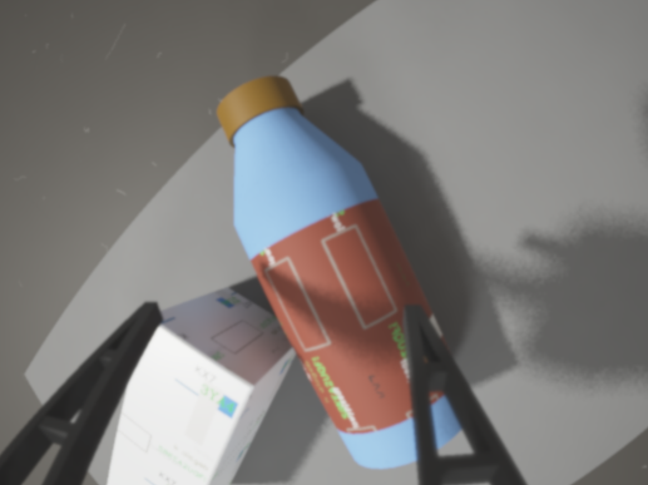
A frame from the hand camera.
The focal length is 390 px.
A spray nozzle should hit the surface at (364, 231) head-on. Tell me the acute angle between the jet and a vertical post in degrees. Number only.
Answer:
46
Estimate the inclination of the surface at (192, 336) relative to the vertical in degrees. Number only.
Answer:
0
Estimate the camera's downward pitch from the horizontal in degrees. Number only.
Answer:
76
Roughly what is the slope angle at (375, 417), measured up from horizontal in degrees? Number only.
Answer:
7
